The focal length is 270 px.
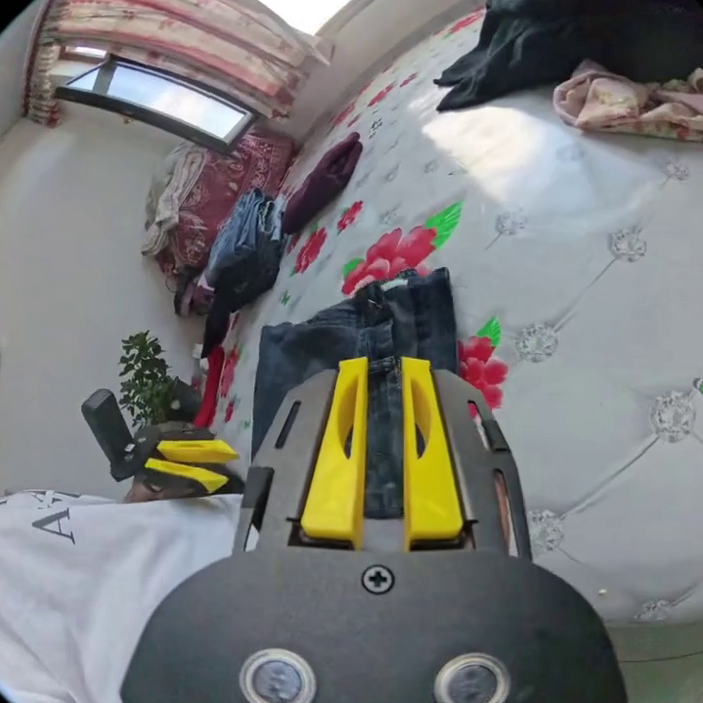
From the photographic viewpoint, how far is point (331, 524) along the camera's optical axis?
0.191 ft

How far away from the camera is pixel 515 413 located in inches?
7.19

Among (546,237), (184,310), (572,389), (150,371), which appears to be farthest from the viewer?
(184,310)

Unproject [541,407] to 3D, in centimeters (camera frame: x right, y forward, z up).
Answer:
(13.8, 16.9, -3.9)

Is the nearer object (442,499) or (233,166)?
(442,499)

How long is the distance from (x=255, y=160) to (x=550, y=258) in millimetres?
1770

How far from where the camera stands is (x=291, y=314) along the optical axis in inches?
23.82

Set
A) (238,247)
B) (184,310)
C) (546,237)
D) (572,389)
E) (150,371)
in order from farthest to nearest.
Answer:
(184,310)
(150,371)
(238,247)
(546,237)
(572,389)

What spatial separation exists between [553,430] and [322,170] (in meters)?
0.712

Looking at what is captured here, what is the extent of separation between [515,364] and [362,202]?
0.466 m

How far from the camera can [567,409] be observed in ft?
0.502

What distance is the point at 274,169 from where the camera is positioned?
144.2 centimetres

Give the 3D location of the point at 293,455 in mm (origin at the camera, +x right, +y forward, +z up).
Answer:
(-17, 76, -30)

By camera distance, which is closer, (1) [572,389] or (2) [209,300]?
(1) [572,389]

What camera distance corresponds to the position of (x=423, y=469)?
0.069 meters

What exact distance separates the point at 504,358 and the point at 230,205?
1567 millimetres

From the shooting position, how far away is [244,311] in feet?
3.321

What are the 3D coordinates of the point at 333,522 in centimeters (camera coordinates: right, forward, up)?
(-0.5, 5.9, -4.1)

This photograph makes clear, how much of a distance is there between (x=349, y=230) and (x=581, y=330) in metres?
0.457

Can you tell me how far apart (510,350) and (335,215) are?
544 mm

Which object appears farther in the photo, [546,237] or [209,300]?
[209,300]

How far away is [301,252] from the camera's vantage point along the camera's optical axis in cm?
70.2

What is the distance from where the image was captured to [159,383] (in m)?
1.055
